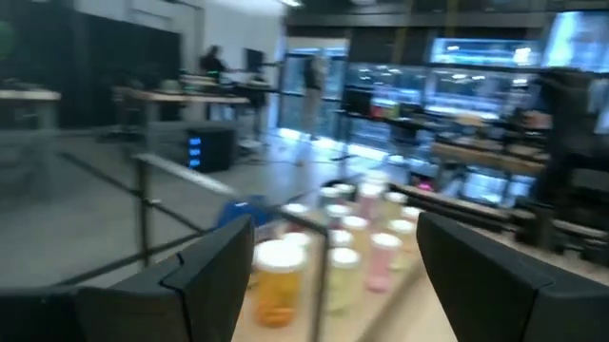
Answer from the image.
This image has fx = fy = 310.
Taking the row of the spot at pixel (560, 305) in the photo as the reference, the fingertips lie above it.
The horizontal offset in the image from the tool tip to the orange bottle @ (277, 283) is 3.7 cm to the left.
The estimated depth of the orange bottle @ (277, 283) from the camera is 26.6 cm.
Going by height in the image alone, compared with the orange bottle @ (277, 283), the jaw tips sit higher.
